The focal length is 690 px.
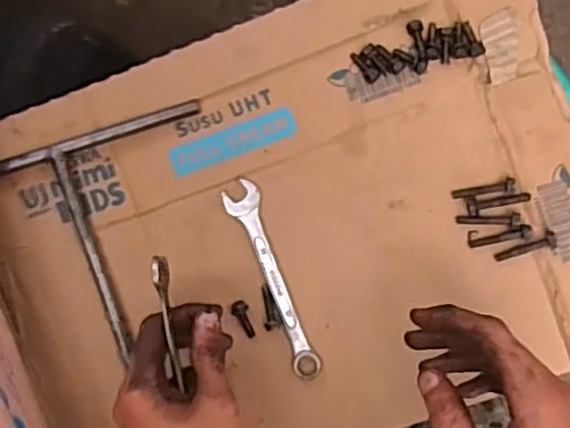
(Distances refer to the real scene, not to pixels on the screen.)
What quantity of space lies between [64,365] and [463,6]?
353mm

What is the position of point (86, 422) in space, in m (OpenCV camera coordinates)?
(-0.134, 0.141, 0.469)

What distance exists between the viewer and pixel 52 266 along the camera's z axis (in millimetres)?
464

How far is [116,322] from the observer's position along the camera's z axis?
18.45 inches

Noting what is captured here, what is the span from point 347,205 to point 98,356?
0.197 metres

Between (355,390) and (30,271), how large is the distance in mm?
232

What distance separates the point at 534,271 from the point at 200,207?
227mm

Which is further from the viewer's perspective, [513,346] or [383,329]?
[383,329]

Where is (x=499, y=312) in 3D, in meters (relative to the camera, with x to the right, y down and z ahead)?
(0.143, 0.066, 0.451)

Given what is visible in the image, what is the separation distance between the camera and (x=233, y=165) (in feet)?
1.509

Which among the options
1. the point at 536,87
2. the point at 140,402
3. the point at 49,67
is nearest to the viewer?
the point at 140,402

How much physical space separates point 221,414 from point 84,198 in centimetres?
17.6

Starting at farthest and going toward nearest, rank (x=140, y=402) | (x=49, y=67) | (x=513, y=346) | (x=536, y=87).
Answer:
1. (x=49, y=67)
2. (x=536, y=87)
3. (x=140, y=402)
4. (x=513, y=346)

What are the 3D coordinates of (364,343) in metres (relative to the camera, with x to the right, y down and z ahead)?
(0.054, 0.088, 0.466)

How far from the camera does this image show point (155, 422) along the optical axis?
37.6 cm

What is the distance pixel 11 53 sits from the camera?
54.8cm

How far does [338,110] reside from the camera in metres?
0.453

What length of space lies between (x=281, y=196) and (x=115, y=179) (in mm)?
112

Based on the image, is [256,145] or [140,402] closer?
[140,402]

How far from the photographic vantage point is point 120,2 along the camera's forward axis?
0.932m

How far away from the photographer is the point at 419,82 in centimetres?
44.6

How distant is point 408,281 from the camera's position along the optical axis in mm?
458
